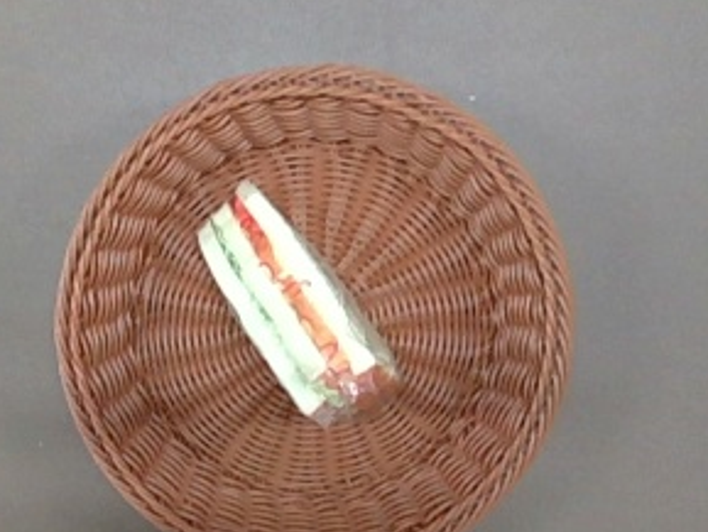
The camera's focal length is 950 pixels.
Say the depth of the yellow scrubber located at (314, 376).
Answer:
Not in the image
